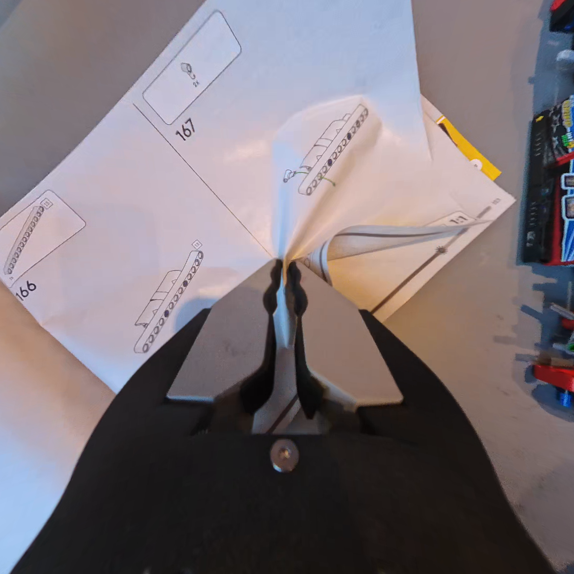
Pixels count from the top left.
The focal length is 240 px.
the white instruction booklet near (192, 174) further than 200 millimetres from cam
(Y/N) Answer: N
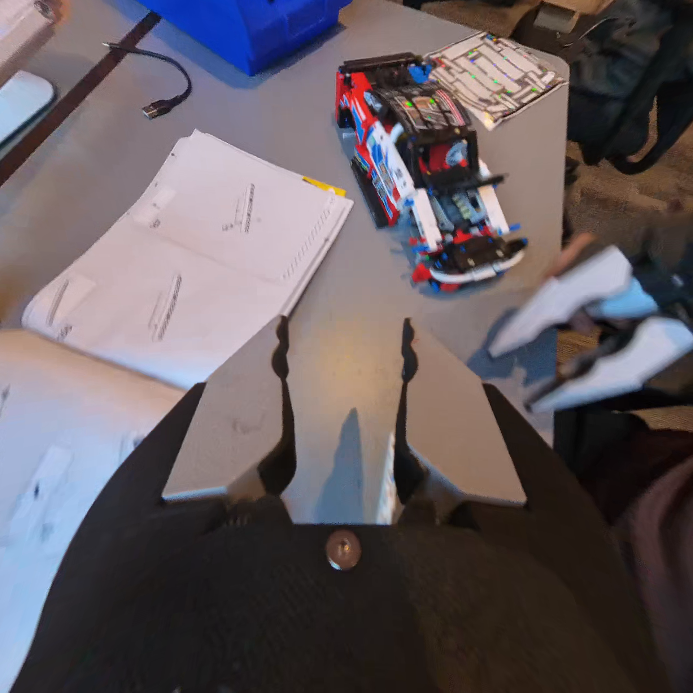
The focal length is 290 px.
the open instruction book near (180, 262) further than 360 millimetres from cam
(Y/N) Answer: N
